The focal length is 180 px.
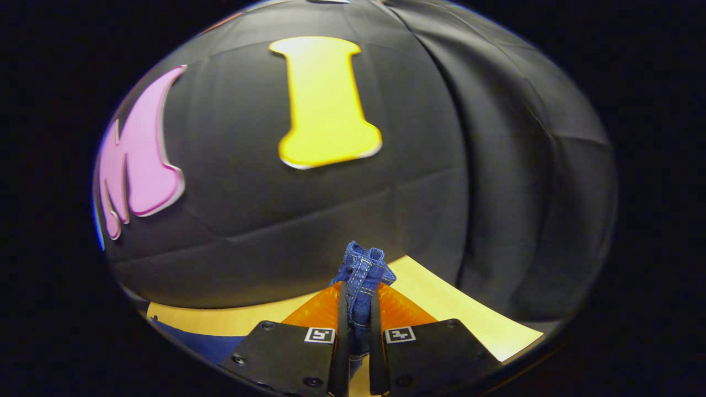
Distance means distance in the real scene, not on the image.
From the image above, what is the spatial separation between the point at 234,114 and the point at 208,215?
0.639 feet

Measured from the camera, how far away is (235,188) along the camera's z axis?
0.240 m

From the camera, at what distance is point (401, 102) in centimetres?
32.4

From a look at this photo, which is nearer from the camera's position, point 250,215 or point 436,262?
point 250,215

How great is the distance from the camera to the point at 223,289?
28.6cm

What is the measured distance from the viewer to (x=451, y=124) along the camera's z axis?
0.407m

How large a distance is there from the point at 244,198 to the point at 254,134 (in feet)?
0.392

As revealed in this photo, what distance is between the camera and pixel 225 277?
280 mm

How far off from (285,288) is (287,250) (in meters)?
0.130

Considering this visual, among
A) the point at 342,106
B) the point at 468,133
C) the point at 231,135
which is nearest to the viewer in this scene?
the point at 231,135

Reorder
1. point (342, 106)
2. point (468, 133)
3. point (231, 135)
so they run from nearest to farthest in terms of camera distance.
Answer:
1. point (231, 135)
2. point (342, 106)
3. point (468, 133)

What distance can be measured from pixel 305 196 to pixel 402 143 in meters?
0.236

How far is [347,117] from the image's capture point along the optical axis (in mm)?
285

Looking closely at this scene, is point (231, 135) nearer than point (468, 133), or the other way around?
point (231, 135)

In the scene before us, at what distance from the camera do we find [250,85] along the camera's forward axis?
19.2 centimetres

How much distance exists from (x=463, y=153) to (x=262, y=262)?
620mm

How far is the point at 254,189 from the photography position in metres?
0.255

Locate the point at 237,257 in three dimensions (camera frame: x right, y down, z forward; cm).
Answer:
(-22.9, 12.3, 28.0)

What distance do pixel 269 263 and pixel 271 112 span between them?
0.322 metres

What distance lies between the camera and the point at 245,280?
30.4 centimetres

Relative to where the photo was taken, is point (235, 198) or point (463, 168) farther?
point (463, 168)

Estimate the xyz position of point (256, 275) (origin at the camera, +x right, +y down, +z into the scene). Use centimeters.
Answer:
(-21.1, 18.0, 31.3)

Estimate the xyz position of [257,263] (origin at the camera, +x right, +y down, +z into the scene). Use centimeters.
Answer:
(-19.7, 14.1, 30.4)
